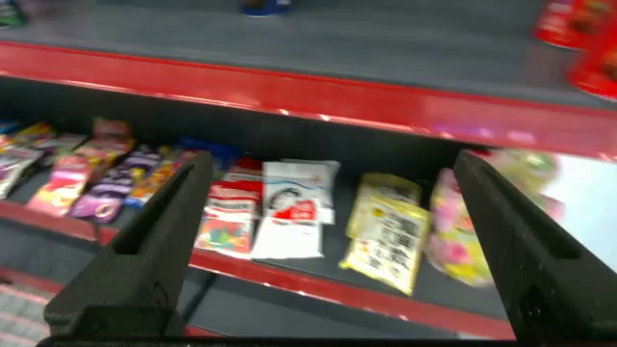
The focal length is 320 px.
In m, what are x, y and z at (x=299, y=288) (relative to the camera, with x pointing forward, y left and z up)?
(0.626, 0.018, -0.224)

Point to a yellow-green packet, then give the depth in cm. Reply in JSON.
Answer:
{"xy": [387, 236], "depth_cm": 63.6}

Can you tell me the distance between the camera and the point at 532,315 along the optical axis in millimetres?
80

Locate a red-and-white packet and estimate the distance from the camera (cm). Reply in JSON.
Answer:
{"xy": [227, 217], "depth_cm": 67.2}

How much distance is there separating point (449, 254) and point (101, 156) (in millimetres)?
853

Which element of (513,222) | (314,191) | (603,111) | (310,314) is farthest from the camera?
(310,314)

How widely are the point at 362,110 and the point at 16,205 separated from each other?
890mm

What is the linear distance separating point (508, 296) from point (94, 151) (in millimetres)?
979

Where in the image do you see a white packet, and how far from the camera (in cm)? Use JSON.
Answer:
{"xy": [293, 208], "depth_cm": 66.7}

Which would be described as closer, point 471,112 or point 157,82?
point 471,112

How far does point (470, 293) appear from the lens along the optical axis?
0.581m

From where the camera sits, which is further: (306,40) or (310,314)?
(310,314)

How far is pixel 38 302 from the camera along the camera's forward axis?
3.562ft

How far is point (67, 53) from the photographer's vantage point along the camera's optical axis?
35.9 centimetres

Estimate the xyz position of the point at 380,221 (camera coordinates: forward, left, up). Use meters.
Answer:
(0.660, -0.149, -0.096)

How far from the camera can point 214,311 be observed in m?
0.966

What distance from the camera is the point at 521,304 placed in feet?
0.278

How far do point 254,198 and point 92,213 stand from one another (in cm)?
37.5

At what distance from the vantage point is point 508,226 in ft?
0.298

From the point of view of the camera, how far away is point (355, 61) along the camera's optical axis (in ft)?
1.045
